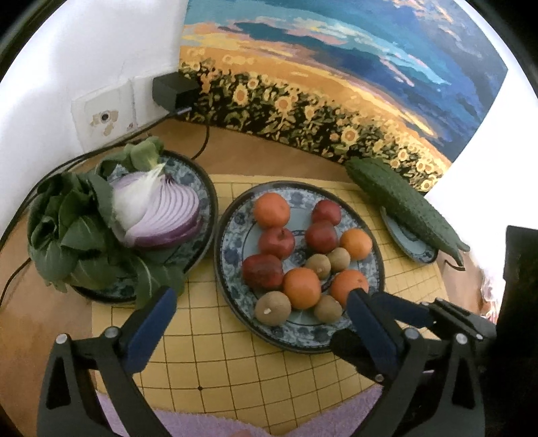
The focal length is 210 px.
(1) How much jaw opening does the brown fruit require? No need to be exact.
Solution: approximately 27 millimetres
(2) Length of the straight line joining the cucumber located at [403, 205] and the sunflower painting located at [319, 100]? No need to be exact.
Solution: approximately 182 millimetres
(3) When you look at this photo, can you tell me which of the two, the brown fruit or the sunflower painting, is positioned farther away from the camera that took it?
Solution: the sunflower painting
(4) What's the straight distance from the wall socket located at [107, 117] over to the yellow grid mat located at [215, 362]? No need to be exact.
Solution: approximately 312 millimetres
